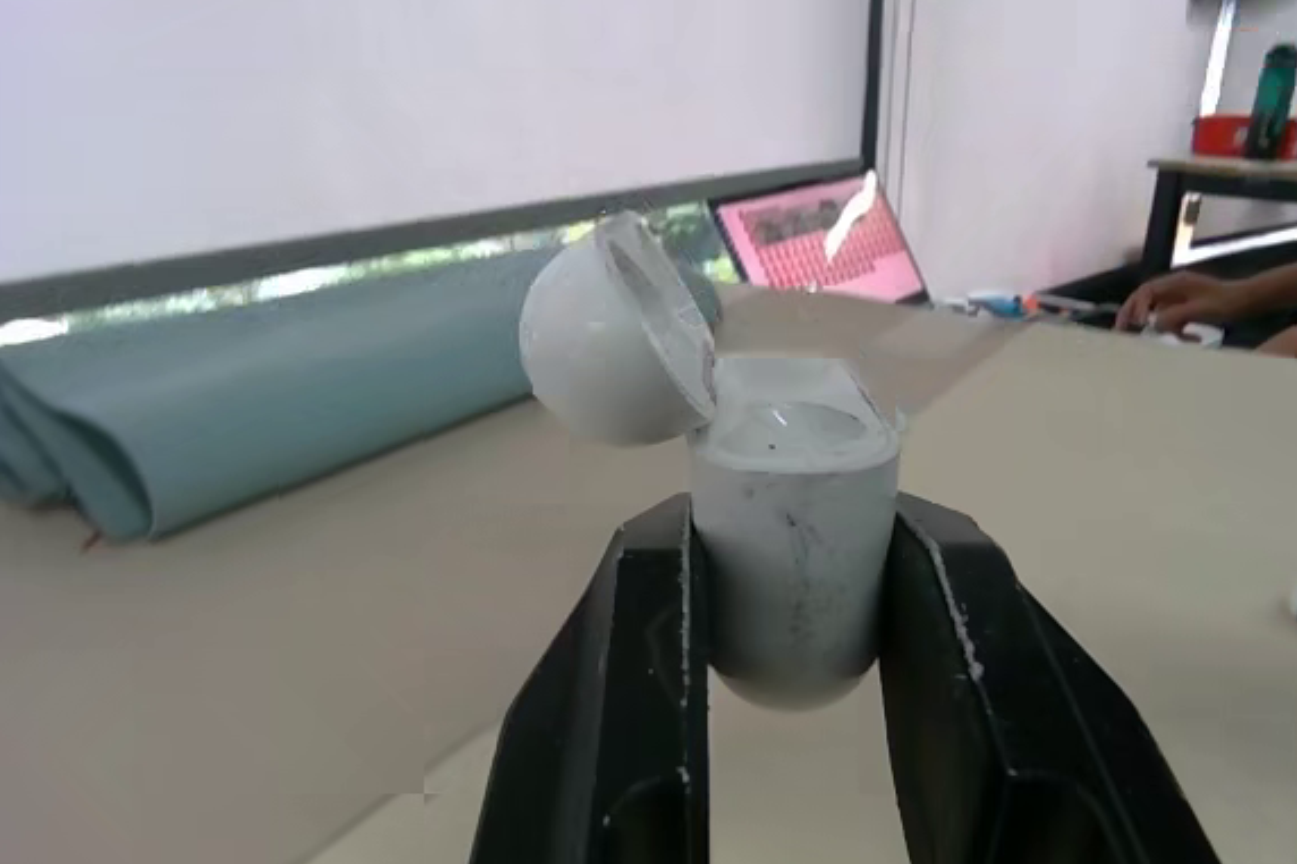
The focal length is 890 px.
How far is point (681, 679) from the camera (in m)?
0.065
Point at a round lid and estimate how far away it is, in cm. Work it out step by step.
Location: (615, 343)
Endpoints: (557, 256), (671, 436)
Apparent size = sqrt((671 - 557)^2 + (436 - 256)^2) = 213 px
Real size ≈ 1.9 cm
Distance from the camera = focal length * real size / apparent size = 890 * 1.9 / 213 = 7.9 cm
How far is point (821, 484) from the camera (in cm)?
7.7
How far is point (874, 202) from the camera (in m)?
1.124
